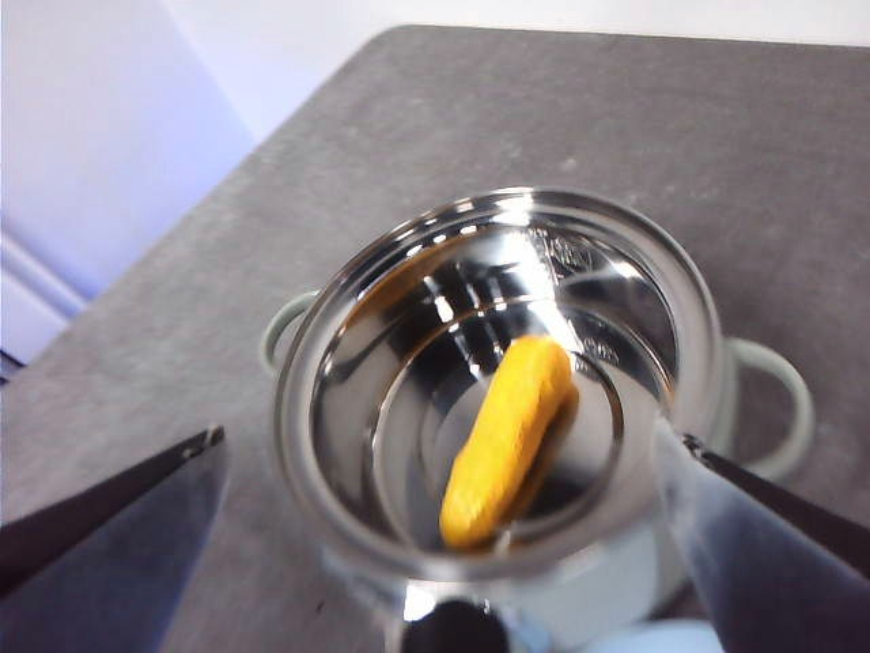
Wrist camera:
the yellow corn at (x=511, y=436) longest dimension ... 13.1 centimeters.
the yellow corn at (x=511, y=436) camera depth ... 34.6 centimeters.
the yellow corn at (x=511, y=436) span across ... 3.9 centimeters.
